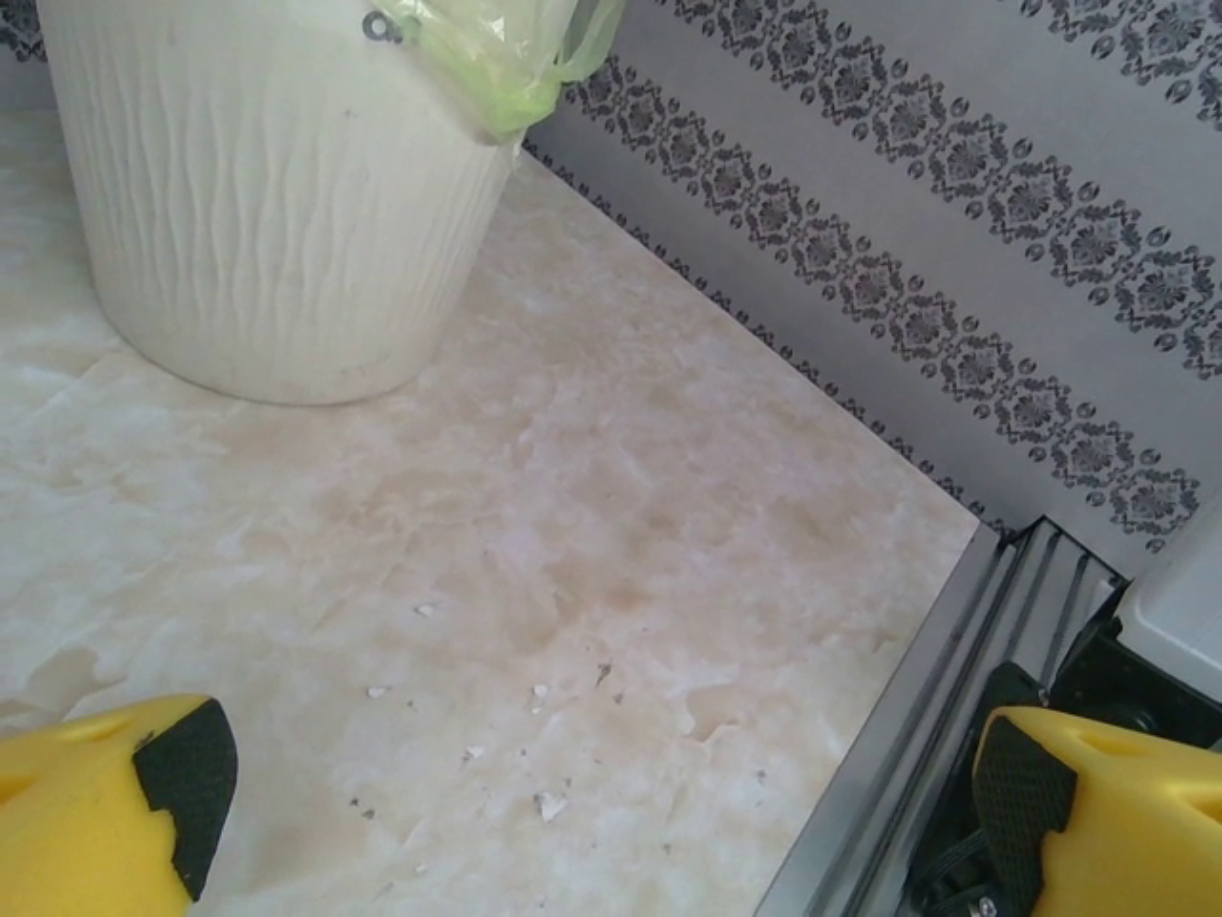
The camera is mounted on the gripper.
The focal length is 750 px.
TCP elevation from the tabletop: 25.9 cm.
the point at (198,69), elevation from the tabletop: 19.1 cm.
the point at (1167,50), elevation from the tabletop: 32.4 cm.
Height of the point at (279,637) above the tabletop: 0.0 cm.
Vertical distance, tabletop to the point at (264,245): 11.5 cm.
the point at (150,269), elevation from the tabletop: 7.2 cm.
